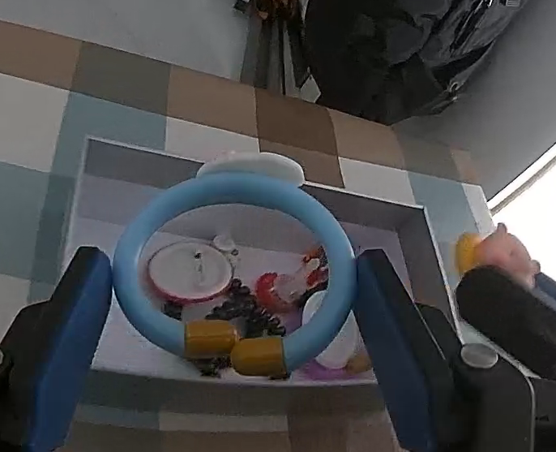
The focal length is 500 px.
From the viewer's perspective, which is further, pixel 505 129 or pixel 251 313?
pixel 505 129

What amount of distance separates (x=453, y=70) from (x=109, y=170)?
43.5 centimetres

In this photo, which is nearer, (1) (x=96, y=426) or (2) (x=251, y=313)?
(1) (x=96, y=426)

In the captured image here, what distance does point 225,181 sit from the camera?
0.129 m

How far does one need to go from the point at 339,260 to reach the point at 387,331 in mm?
28

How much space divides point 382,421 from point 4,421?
0.754 ft

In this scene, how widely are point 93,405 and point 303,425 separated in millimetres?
102

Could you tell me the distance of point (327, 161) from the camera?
0.348 metres

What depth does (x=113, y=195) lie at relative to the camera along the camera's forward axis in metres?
0.224

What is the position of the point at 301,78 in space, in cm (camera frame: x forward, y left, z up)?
(102.6, -5.2, 31.0)

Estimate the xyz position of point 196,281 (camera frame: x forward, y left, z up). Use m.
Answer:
(0.237, 0.038, -0.027)

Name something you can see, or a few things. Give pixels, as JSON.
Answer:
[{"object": "light blue ring bracelet", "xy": [141, 234]}]

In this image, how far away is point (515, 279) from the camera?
0.417 ft

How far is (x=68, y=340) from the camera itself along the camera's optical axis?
0.281ft

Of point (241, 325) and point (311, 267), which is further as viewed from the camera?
point (311, 267)

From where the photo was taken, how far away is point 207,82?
0.334 meters

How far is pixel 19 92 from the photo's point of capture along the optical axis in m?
0.254

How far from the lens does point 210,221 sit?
0.253 m
